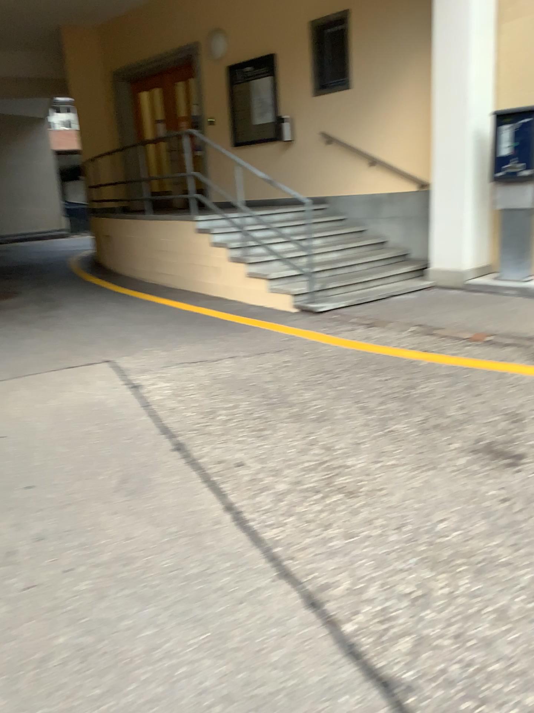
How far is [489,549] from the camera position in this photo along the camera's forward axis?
2227mm

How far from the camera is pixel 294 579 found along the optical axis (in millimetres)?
2107

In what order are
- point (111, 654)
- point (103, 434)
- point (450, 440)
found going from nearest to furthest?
point (111, 654)
point (450, 440)
point (103, 434)

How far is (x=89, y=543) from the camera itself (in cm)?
236

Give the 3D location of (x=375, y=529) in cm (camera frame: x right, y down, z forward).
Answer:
(44, 72, 237)

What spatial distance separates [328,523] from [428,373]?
1.91 meters

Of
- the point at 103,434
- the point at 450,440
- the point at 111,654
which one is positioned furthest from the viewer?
the point at 103,434

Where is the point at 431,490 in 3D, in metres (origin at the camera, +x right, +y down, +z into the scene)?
(0.74, 0.63, 2.63)

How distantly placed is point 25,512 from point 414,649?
172 cm

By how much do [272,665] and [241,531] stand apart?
0.67 meters

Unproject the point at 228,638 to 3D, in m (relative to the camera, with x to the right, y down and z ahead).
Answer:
(-0.12, 0.91, 1.86)

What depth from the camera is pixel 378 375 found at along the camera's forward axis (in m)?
4.03

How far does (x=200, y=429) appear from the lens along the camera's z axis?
331cm

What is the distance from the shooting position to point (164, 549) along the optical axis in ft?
7.56

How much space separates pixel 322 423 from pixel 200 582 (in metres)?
1.41

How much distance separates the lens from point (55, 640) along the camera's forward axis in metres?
1.89

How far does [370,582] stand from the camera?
2074 mm

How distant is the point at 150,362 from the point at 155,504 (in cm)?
192

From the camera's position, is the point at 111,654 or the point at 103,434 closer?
the point at 111,654

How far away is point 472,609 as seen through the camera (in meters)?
1.93

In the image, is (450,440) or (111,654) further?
(450,440)

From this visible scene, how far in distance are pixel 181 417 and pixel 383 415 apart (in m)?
1.19
